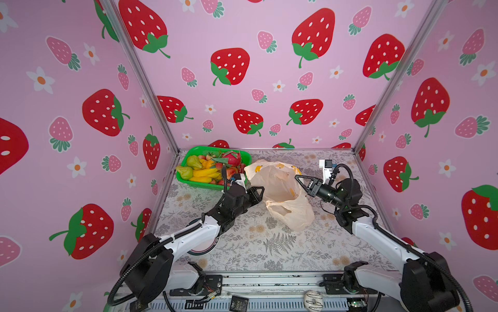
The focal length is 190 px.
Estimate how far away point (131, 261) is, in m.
0.440
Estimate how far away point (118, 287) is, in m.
0.368
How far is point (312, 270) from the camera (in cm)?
79.5
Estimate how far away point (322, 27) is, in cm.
76.5
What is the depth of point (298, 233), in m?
0.893
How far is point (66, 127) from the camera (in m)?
0.551
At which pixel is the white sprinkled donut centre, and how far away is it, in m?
(313, 299), 0.706 m
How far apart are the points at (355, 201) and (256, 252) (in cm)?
47.4
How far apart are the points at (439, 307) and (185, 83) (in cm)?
116.1
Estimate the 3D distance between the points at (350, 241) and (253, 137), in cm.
76.5
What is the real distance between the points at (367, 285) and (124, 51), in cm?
126.3
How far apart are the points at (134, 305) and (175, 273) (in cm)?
35.5
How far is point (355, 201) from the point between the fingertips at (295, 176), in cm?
22.7
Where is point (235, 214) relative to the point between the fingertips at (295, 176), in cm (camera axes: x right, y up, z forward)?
-23.0, -13.1, -8.4
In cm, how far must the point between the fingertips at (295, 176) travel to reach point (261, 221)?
32.2
